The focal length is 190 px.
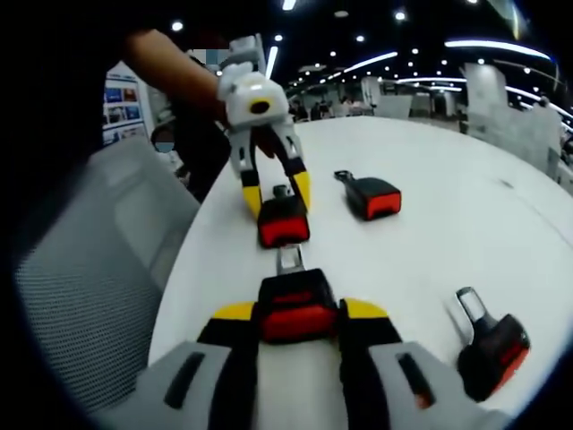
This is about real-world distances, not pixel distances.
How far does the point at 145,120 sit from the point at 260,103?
235.3 cm

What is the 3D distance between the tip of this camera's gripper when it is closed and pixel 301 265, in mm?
40

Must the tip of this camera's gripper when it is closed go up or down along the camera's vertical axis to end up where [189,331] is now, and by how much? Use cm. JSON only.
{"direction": "down", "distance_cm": 3.0}

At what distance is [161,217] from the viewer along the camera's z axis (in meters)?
0.246

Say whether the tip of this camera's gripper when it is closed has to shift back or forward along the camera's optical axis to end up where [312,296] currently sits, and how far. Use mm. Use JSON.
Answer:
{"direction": "back", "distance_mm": 19}

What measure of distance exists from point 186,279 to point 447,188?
38.5 centimetres

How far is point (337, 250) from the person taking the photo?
17.3 cm

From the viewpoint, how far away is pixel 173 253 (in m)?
0.236

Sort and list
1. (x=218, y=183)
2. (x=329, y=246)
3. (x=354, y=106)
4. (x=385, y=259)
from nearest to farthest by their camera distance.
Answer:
(x=385, y=259)
(x=329, y=246)
(x=218, y=183)
(x=354, y=106)

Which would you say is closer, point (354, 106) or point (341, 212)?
point (341, 212)

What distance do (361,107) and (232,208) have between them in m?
5.183

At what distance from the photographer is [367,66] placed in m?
4.149

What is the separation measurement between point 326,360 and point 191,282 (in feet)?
0.485

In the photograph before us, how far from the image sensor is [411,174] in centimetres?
28.8

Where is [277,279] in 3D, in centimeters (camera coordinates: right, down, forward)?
(-1.1, 4.2, 12.8)

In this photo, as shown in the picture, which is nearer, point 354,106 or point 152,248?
point 152,248

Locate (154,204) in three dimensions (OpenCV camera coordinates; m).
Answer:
(-0.218, -0.023, 0.238)

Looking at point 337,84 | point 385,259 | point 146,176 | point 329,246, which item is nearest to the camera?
point 385,259

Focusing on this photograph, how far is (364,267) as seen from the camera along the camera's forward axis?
14.9 cm

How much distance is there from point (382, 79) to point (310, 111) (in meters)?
2.699

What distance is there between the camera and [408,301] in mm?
111

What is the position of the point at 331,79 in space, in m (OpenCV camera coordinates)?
(1.252, -4.566, 4.822)

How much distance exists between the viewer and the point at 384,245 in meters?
0.166

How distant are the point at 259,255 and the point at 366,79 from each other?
21.135ft

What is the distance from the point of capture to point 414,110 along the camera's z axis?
4071 mm

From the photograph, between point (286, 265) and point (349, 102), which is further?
point (349, 102)

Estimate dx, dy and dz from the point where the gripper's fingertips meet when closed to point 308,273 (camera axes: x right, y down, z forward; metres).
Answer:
(0.007, -0.024, 0.003)
